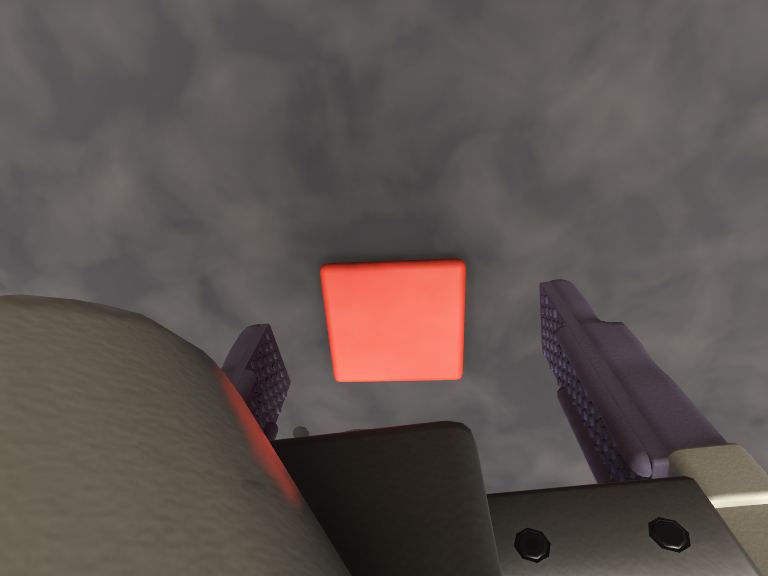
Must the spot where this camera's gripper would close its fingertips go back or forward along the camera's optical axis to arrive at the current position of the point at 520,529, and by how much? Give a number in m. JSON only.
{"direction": "back", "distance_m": 0.095}

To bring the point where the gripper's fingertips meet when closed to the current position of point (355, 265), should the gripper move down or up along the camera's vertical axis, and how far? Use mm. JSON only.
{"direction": "up", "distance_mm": 28}

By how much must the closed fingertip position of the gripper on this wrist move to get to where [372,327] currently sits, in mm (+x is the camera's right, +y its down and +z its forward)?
(-14, 2, 60)

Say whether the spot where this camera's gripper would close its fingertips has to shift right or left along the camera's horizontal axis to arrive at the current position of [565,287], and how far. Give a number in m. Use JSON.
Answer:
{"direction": "right", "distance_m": 0.050}

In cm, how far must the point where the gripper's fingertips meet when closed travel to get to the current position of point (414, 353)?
6.8

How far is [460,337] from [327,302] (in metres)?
0.069

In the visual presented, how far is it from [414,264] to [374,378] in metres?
0.069

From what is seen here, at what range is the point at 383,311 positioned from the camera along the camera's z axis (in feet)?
0.697

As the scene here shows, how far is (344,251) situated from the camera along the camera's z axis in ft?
0.681

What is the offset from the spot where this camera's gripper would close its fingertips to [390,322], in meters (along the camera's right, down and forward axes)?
(-0.005, 0.000, 0.058)

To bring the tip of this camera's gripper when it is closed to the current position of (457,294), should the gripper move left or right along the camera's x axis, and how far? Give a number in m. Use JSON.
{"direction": "right", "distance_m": 0.027}

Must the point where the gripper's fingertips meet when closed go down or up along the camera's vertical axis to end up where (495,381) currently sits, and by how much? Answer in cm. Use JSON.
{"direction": "down", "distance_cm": 3.4}

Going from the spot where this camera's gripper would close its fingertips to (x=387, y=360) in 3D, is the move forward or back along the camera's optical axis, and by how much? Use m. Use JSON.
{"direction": "forward", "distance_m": 0.069}

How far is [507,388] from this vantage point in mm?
241

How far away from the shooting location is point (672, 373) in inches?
9.13

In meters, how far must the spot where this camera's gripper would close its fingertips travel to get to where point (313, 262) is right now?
0.075

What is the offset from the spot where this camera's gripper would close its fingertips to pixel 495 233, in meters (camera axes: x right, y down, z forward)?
(0.044, -0.043, 0.043)

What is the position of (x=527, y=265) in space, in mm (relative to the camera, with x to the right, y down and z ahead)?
(69, -11, 207)

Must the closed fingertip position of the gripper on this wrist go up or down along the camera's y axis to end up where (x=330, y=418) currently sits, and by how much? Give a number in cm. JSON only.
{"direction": "down", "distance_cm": 6.0}

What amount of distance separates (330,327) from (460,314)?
2.57 inches
